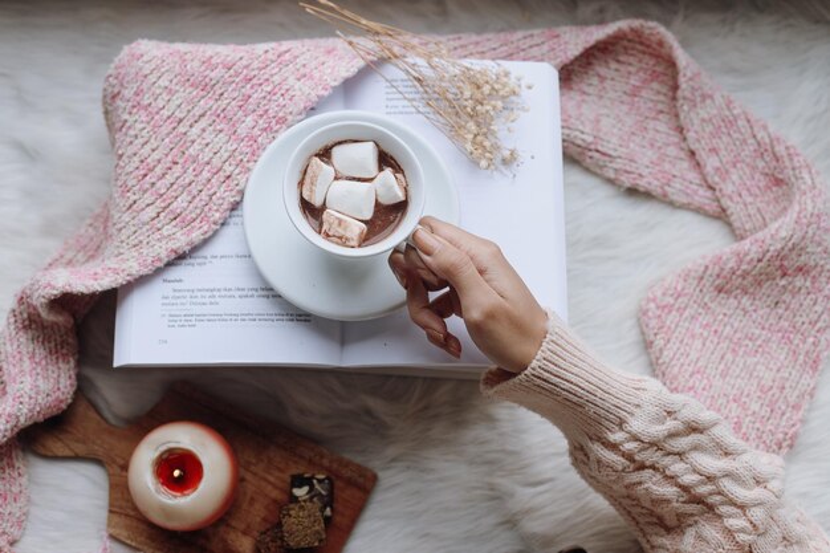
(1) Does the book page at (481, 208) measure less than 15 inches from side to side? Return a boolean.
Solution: True
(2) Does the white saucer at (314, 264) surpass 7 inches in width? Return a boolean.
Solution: False
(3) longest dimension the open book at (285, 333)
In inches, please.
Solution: About 13.1 inches
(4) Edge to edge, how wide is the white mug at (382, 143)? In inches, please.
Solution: About 3.6 inches
